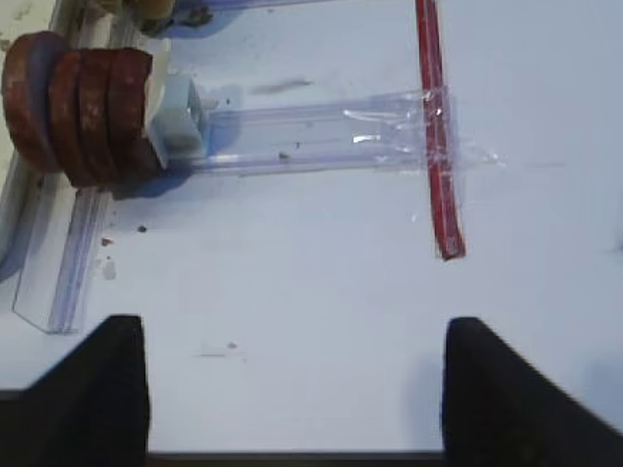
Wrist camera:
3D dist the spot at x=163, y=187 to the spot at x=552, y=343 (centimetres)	18.3
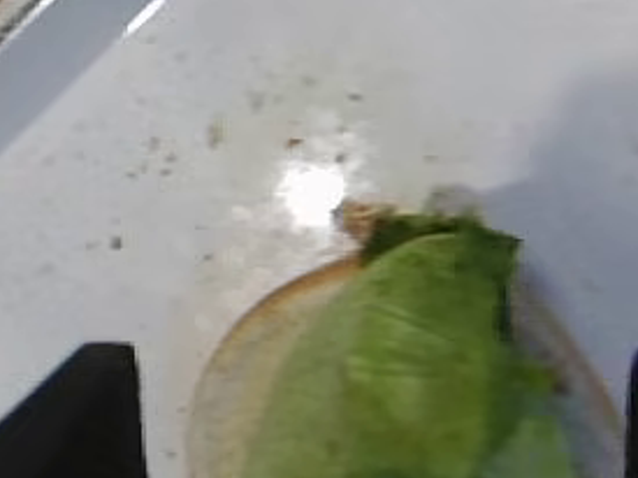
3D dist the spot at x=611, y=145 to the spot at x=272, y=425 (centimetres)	8.6
